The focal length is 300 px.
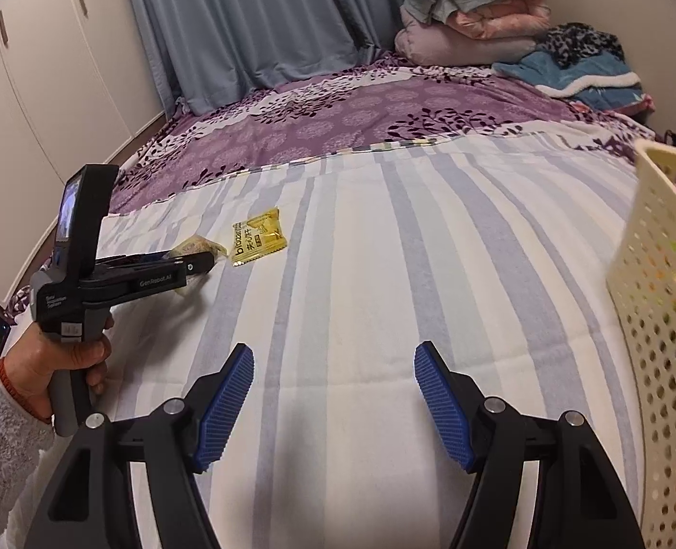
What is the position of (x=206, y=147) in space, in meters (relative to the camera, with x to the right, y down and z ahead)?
(-0.403, -0.388, 0.782)

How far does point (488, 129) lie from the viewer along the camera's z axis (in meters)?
0.517

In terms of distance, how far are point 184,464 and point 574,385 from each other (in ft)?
0.606

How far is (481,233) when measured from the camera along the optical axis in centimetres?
21.9

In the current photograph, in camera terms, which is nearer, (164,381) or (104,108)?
(164,381)

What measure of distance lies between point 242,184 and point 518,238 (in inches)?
19.24

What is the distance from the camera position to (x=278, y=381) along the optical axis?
174mm

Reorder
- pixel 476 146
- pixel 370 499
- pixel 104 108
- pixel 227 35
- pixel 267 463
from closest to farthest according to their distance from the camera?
pixel 370 499 < pixel 267 463 < pixel 476 146 < pixel 104 108 < pixel 227 35

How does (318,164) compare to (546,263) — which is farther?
(318,164)

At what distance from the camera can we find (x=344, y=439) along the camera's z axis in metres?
0.140

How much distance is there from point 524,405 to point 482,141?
495mm

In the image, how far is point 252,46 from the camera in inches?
39.02

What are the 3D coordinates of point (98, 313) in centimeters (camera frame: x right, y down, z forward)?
(-17.5, 2.9, 16.3)

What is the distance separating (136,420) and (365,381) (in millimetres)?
122

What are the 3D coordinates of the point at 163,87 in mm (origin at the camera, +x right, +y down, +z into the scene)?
(-827, -888, 1010)

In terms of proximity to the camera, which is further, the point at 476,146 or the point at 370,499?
the point at 476,146

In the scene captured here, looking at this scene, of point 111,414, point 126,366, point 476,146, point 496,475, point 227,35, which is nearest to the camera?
point 496,475

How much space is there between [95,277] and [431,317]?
0.228m

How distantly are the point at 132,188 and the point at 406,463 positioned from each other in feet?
3.370

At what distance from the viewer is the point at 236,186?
0.533 m

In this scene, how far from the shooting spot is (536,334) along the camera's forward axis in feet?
0.484

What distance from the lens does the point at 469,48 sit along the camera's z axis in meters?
0.792

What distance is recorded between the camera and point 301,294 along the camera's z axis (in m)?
0.220
